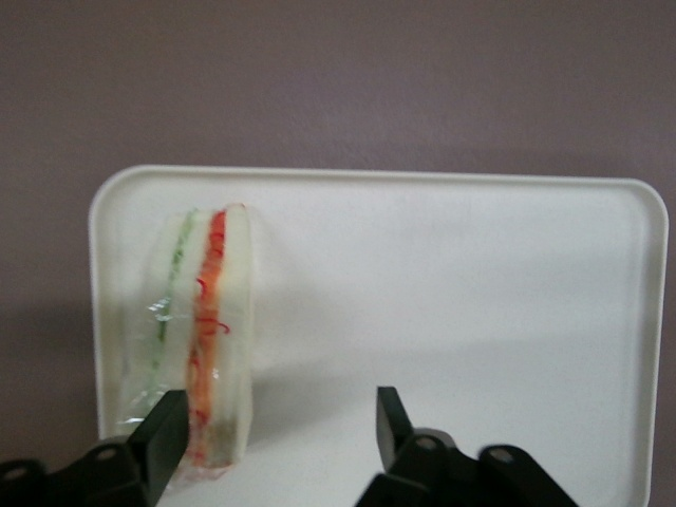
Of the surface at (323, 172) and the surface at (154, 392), the surface at (323, 172) is lower.
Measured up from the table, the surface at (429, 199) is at 0.0 centimeters.
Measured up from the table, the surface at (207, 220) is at 2.1 centimeters.
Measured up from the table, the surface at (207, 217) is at 1.9 centimeters.
